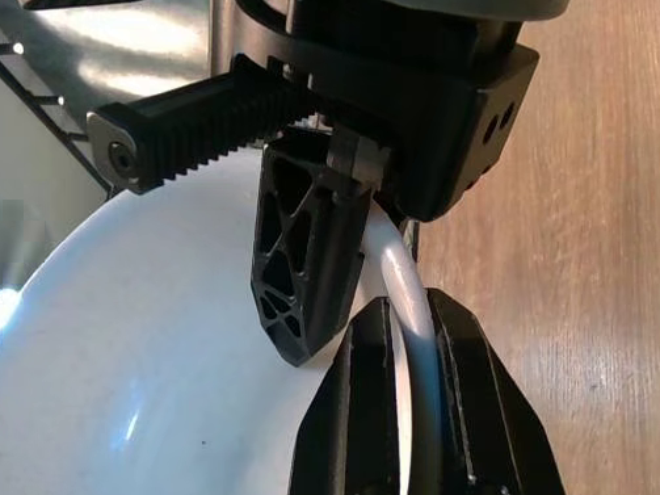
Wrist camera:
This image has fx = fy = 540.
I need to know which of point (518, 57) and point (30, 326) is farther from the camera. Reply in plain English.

The more distant is point (30, 326).

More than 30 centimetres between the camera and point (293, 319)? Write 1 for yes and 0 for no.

0

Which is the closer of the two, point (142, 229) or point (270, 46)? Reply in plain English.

Point (270, 46) is closer.

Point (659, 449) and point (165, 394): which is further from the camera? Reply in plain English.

That's point (659, 449).

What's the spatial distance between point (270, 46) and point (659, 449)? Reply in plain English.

They're about 20.2 centimetres apart.

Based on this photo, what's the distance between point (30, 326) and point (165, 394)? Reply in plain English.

Somewhere around 4.2 centimetres.

